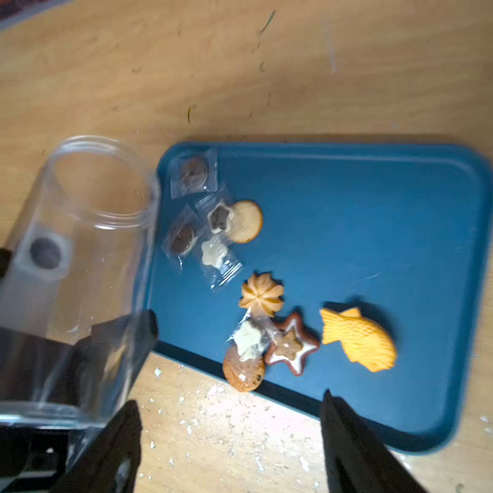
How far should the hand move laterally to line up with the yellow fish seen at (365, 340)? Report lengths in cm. right by 10.6
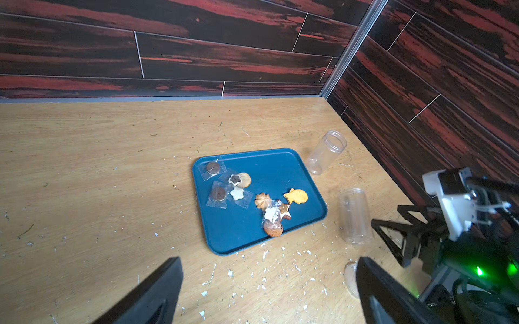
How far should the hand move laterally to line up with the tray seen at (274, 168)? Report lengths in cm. right by 2.5
